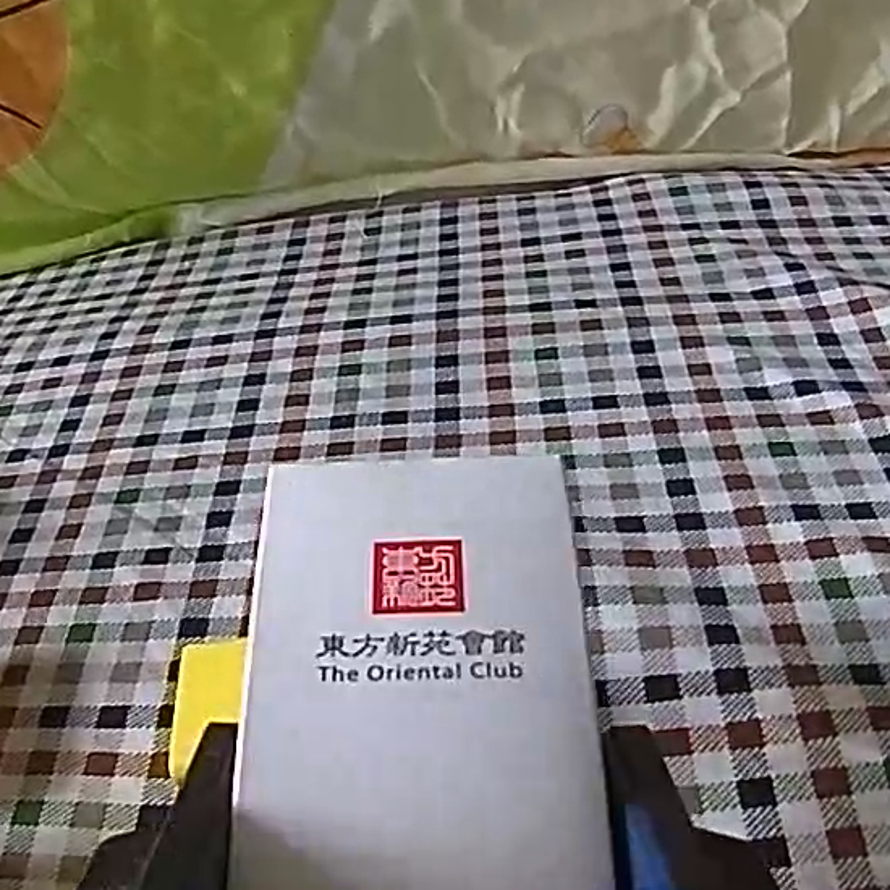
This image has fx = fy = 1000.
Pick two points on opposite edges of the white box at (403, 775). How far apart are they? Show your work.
Physical size ≈ 3.9 cm
Edges: (235, 782), (600, 768)
Apparent size = √((600 − 235)² + (782 − 768)²) = 365 px
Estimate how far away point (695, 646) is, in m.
0.187
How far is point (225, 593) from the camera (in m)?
0.219
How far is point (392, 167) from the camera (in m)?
0.355
